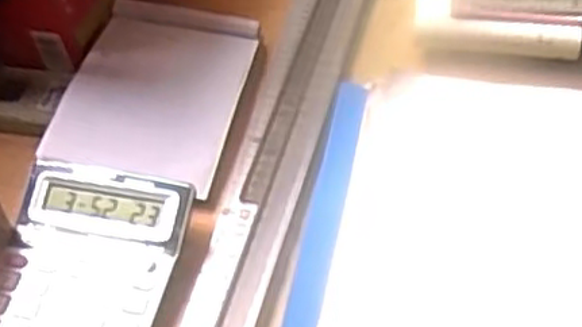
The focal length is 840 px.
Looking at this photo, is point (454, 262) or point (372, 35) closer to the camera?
point (454, 262)

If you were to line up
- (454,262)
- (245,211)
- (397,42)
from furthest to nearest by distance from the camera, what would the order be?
(397,42) > (245,211) > (454,262)

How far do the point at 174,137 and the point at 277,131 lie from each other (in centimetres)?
9.0

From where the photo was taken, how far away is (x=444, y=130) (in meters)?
0.682

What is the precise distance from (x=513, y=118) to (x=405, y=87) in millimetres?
91

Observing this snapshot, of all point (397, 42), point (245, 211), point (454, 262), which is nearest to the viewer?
point (454, 262)

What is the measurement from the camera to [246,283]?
62.2cm

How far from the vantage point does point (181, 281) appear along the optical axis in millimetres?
618

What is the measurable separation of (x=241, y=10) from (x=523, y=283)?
425 mm

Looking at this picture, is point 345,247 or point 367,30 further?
point 367,30

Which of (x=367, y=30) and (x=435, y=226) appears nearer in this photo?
(x=435, y=226)

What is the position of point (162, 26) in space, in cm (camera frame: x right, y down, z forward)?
(-12.0, -12.8, 79.5)

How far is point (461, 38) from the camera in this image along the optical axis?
0.724m

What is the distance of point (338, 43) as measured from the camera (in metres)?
0.812

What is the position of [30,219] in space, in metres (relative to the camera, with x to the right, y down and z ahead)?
(-0.202, 0.043, 0.650)

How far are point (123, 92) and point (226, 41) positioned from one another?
0.111 meters

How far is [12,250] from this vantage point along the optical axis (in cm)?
63.1

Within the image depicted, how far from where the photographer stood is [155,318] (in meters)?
0.597

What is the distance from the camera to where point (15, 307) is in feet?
1.974

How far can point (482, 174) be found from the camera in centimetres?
65.6

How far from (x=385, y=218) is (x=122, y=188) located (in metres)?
0.202

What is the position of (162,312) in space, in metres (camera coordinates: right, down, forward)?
(-0.092, 0.107, 0.602)

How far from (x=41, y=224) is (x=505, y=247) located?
1.152ft
